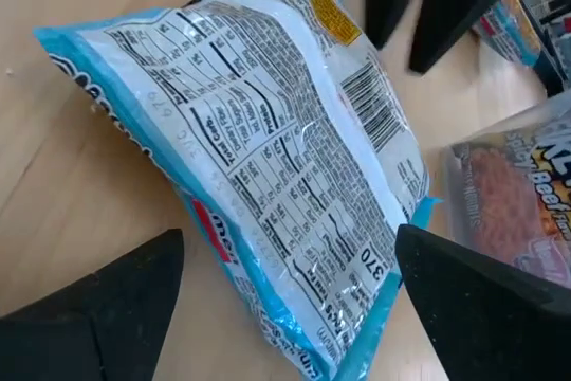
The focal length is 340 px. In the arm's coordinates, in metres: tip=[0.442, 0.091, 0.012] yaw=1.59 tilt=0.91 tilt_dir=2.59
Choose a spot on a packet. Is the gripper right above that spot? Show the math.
Packet: pixel (520, 201)
Spot straight below the gripper: (286, 248)
Gap right in the image: about 0.150 m
Gap up in the image: about 0.039 m
Image right, in the arm's axes = (cos(yaw), sin(yaw)) = (cos(1.59), sin(1.59)) = (-0.019, 1.000)
Image up, in the arm's axes = (-sin(yaw), cos(yaw)) = (-1.000, -0.019)
Move = gap right * image right + gap up * image up = 0.150 * (-0.019, 1.000) + 0.039 * (-1.000, -0.019) = (-0.042, 0.149) m
Goal = tip + move = (0.442, 0.091) + (-0.042, 0.149) = (0.400, 0.240) m
Distance to move = sqrt((-0.042)^2 + 0.149^2) = 0.155 m
Lined up (within 0.02 m)? 0.155 >= 0.02, so no
